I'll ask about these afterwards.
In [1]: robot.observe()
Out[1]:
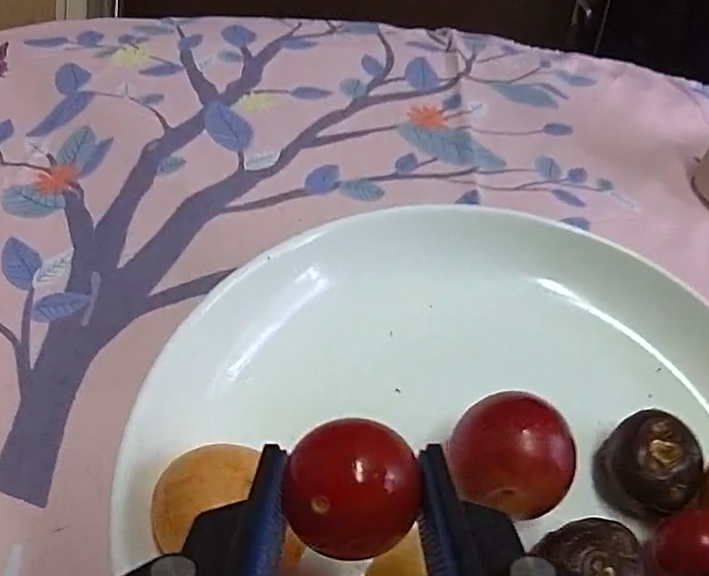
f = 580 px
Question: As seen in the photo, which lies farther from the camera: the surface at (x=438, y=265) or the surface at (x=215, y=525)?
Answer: the surface at (x=438, y=265)

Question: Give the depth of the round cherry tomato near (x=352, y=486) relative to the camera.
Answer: 102 mm

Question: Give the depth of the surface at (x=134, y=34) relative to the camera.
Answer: 412 mm

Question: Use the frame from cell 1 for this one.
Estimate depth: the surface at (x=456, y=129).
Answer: 354 mm

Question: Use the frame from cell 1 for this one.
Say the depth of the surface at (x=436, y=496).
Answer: 100 mm

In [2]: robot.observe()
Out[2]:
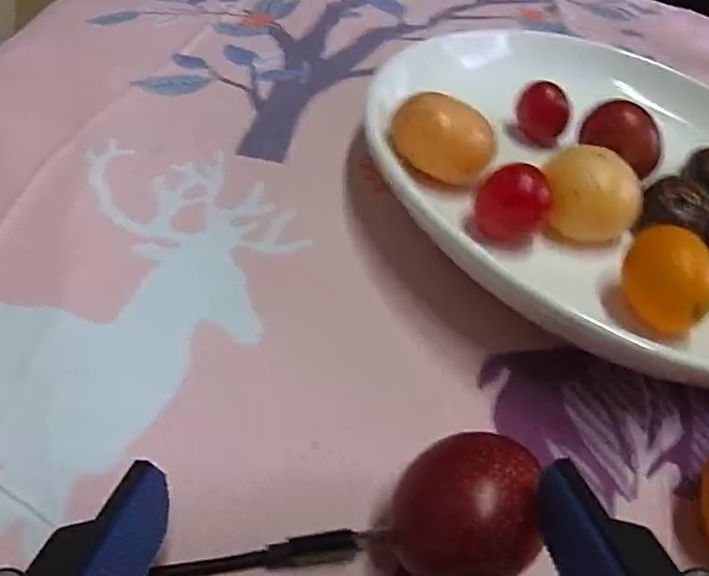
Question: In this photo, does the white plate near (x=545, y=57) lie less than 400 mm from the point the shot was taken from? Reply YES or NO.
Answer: YES

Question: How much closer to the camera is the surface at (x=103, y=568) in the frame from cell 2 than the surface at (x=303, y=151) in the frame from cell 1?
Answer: 237 mm

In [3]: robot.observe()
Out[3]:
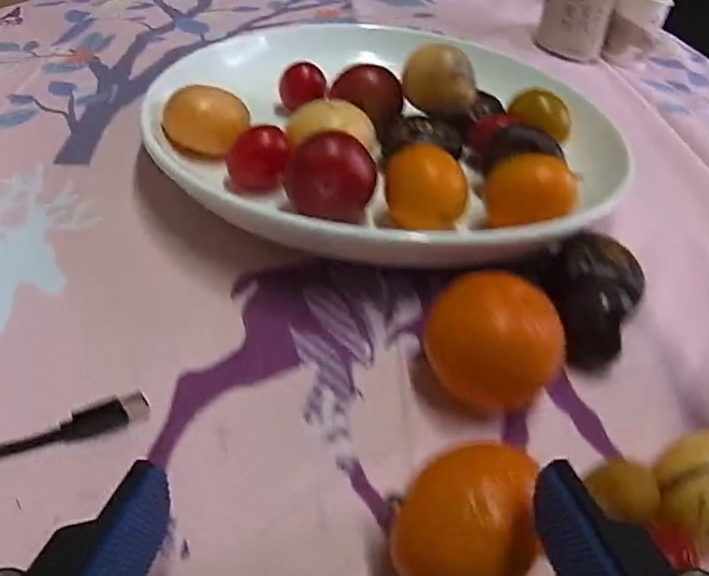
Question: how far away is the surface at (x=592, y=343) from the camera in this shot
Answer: 201 mm

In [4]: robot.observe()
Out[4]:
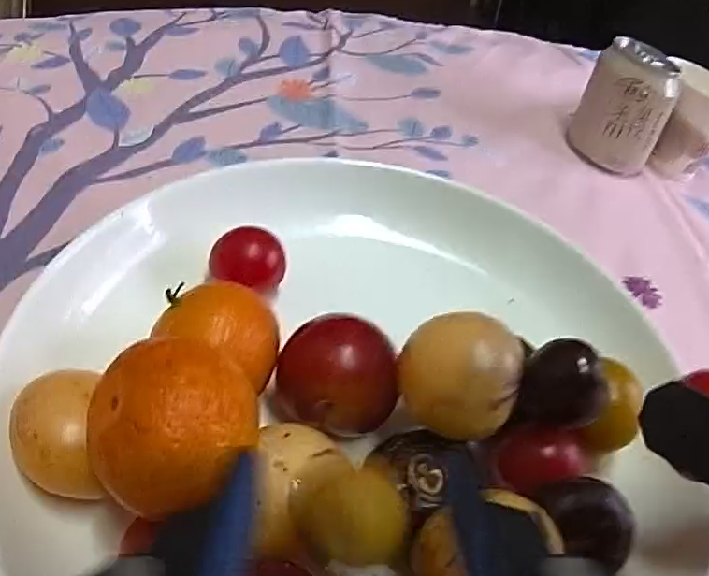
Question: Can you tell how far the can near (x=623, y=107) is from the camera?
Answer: 353 mm

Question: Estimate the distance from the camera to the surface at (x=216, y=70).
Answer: 381 mm

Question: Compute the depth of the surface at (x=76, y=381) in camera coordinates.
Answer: 155 mm

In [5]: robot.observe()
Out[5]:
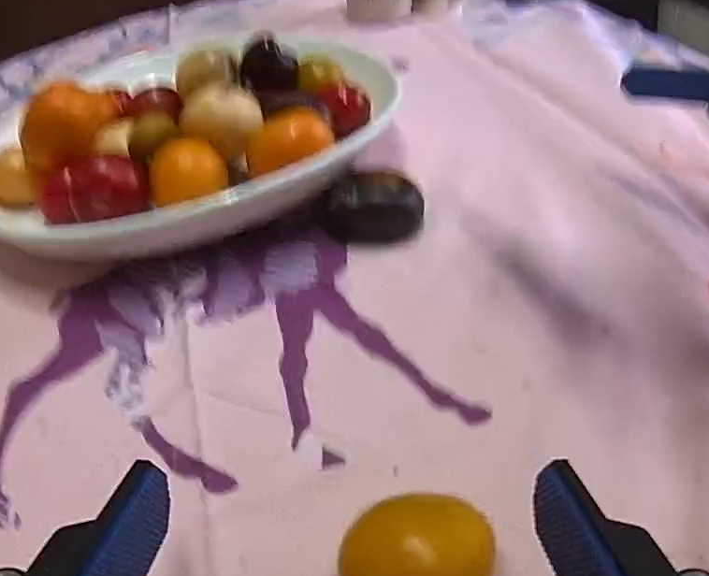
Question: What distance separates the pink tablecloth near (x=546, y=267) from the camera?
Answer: 236 mm

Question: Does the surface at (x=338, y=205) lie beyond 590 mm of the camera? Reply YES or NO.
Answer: NO

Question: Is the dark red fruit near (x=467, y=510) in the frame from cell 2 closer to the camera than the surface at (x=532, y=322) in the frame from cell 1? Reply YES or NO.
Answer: YES

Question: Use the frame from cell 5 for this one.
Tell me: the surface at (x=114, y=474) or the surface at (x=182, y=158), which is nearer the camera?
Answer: the surface at (x=114, y=474)

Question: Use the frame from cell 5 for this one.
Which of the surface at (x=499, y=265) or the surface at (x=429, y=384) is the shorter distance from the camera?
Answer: the surface at (x=429, y=384)

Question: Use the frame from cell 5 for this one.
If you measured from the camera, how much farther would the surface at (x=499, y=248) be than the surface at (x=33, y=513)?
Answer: 92 mm

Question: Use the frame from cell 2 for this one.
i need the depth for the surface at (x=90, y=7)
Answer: 390 mm

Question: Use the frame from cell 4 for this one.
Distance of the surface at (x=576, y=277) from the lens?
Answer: 247 mm

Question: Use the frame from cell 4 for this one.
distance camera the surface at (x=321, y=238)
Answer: 256 mm

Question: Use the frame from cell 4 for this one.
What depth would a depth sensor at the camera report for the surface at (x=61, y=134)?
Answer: 300 mm

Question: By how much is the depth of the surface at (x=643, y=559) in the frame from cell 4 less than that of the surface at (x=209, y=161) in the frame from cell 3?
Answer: 109 mm

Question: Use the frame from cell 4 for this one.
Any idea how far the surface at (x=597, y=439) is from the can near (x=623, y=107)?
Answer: 265 mm

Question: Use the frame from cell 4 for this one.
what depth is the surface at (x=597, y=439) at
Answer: 185 mm

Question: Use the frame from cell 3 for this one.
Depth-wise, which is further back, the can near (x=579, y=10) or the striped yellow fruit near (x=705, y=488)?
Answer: the can

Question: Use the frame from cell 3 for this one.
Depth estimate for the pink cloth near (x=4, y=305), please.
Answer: 203 mm

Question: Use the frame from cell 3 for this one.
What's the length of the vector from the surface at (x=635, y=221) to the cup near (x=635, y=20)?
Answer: 313 mm

